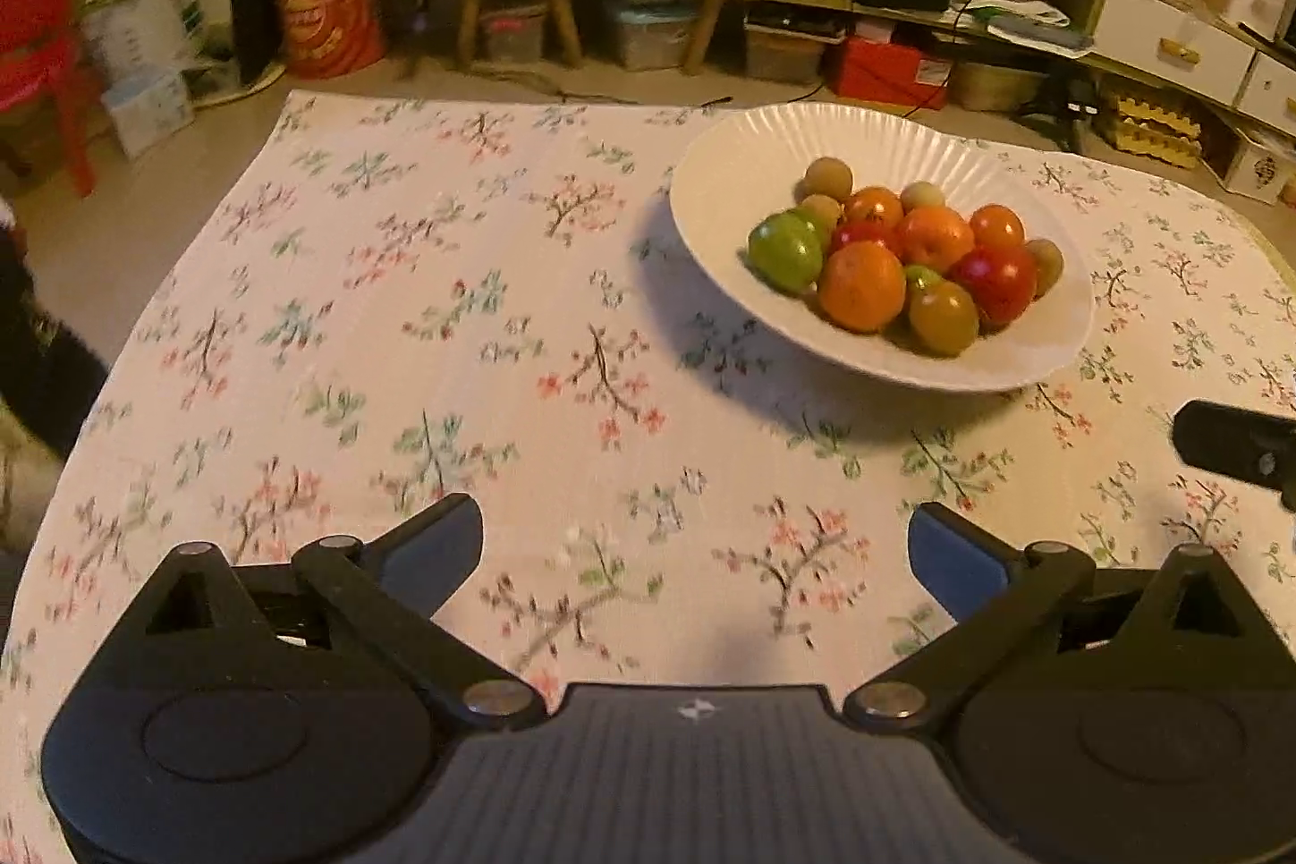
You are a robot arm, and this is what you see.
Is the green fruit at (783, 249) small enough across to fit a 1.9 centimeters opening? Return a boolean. False
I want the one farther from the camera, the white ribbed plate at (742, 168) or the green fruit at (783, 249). Of the two, the white ribbed plate at (742, 168) and the green fruit at (783, 249), the farther is the white ribbed plate.
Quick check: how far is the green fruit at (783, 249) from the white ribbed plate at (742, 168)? Between the green fruit at (783, 249) and the white ribbed plate at (742, 168), the distance is 8.3 centimeters.
